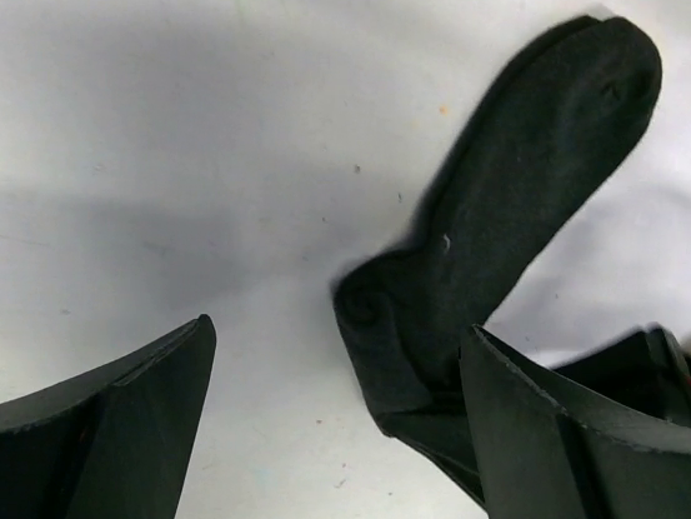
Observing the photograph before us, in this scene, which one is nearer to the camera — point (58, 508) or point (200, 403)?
point (58, 508)

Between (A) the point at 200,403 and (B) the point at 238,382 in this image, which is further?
(B) the point at 238,382

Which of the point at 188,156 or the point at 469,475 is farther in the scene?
the point at 469,475

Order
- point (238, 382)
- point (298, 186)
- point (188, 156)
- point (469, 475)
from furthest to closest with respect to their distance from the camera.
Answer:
point (469, 475)
point (238, 382)
point (298, 186)
point (188, 156)

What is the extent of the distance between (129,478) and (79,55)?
10.7 cm

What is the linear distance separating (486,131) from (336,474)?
194 mm

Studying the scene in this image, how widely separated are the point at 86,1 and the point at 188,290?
9.2 centimetres

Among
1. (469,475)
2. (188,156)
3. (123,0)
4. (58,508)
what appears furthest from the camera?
(469,475)

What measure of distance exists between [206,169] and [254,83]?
0.103ft

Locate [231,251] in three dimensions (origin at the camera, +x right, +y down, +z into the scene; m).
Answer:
(-0.041, -0.003, 0.177)

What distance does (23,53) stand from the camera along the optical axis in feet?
0.410

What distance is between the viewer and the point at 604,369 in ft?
0.667

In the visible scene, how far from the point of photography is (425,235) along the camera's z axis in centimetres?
21.9

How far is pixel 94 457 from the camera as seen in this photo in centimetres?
8.3

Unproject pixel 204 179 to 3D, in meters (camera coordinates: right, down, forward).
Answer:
(-0.046, -0.026, 0.161)

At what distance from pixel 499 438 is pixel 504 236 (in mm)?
141

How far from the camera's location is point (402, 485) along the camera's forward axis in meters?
0.305

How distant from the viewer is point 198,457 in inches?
8.29

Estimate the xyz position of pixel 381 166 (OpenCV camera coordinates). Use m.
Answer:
(0.014, -0.036, 0.194)

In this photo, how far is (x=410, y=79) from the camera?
18.3 cm

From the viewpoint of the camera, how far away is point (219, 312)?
0.186 meters

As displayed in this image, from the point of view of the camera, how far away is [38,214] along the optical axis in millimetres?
142

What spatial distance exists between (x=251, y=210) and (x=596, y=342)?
0.958ft
